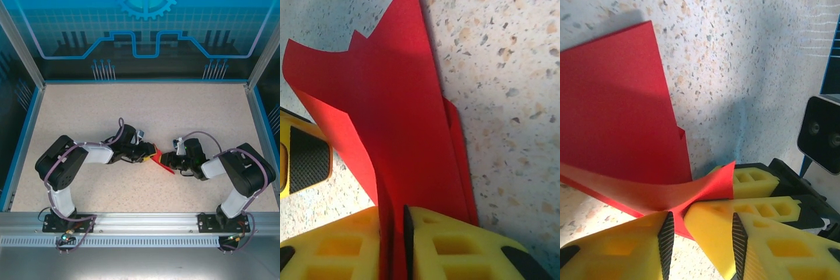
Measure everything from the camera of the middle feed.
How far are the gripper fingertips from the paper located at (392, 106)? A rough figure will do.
5cm away.

